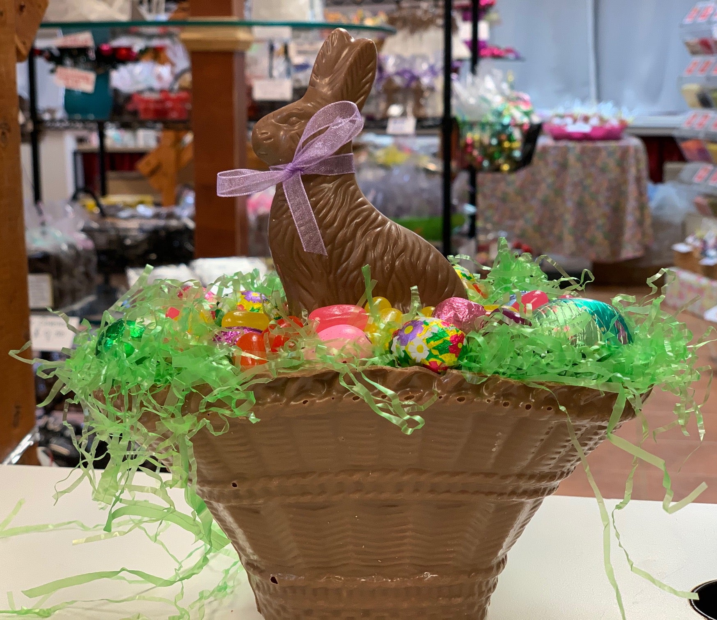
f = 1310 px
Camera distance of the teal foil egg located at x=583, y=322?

Estimated at 682mm.

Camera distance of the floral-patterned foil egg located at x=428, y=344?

Estimated at 647mm.

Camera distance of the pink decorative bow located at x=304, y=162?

Estimated at 733mm.

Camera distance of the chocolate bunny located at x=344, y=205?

Estimated at 740mm.

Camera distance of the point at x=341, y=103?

Estimated at 727mm.

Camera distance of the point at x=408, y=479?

Estimated at 674mm.

